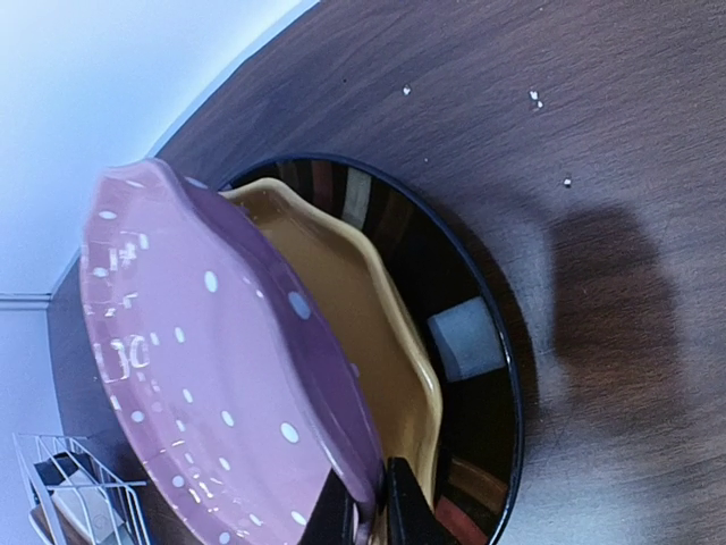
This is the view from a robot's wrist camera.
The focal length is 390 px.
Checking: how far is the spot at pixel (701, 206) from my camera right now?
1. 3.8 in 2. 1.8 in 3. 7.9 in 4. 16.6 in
1. 3.8 in
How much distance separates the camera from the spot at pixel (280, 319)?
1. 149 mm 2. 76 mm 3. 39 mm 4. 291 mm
2. 76 mm
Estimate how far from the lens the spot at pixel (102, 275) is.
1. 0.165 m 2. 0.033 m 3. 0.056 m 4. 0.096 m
1. 0.165 m
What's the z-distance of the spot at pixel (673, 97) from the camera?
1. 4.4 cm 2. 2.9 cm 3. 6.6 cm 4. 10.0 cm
4. 10.0 cm
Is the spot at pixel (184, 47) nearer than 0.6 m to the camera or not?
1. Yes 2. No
1. Yes
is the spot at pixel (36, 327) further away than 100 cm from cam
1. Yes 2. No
2. No
